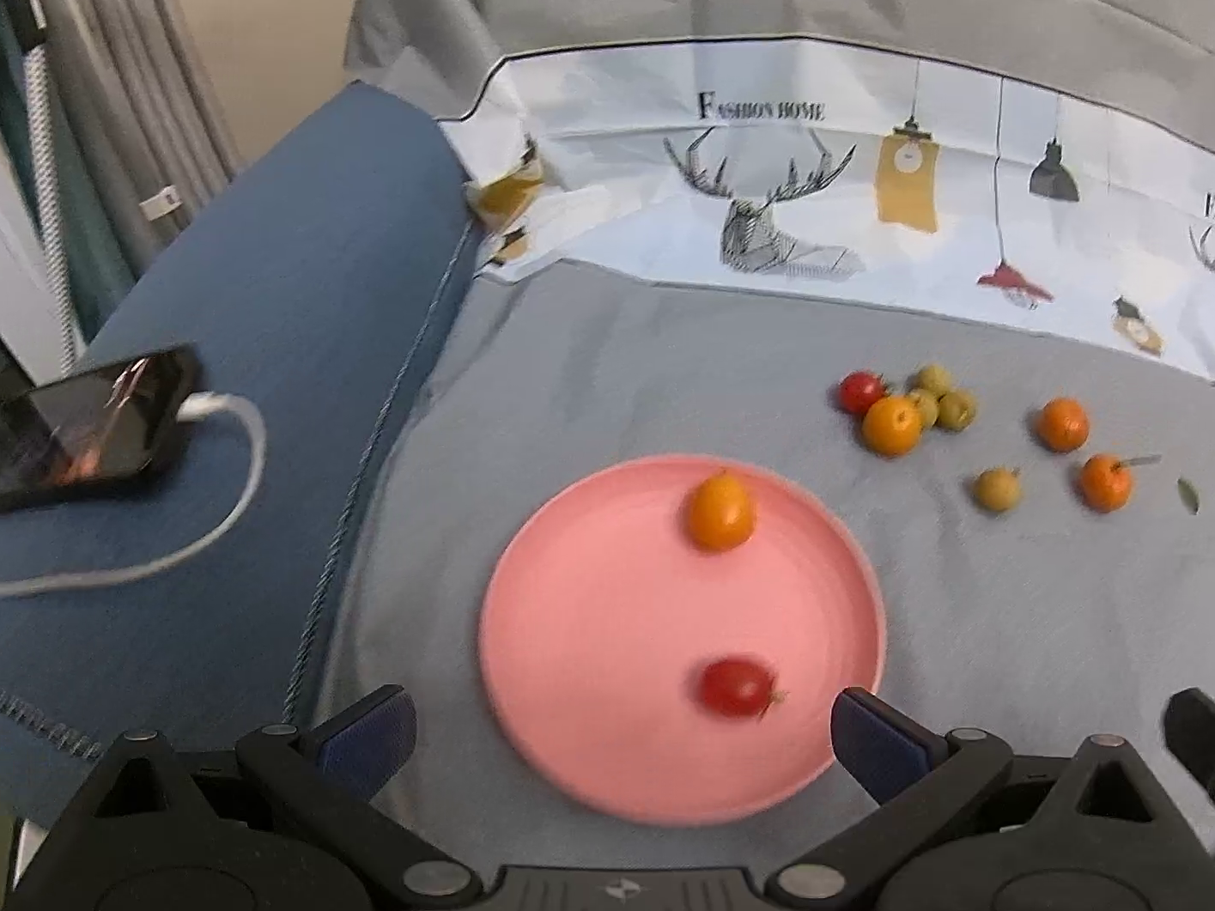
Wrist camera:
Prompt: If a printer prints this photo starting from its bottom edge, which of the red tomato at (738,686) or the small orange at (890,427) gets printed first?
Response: The red tomato.

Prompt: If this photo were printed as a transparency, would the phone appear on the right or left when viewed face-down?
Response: Right.

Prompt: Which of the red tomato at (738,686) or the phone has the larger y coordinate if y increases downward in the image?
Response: The red tomato.

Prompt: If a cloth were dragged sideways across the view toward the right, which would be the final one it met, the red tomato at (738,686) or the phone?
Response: The red tomato.

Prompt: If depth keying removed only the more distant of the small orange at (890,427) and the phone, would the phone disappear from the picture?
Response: No.

